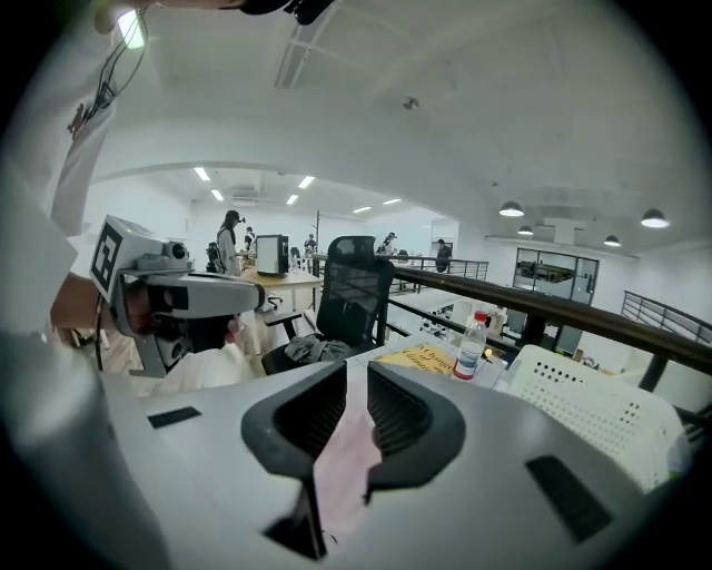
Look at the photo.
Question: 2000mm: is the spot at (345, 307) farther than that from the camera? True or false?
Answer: false

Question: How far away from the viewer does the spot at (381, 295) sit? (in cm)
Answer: 87.6cm

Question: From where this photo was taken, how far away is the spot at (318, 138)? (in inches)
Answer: 73.8in

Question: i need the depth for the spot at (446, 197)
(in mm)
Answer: 3481mm

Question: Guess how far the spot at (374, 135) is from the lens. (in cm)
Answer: 219.1cm

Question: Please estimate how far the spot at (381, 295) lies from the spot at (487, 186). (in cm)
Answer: 497.9cm

